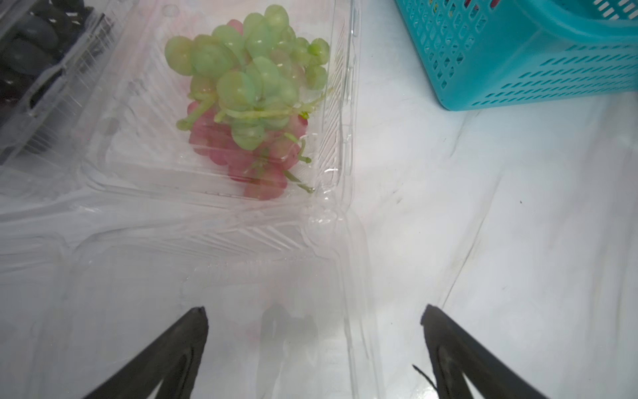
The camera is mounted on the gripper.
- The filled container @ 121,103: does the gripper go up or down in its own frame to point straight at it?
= up
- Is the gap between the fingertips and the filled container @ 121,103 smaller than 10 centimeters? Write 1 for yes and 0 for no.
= 0
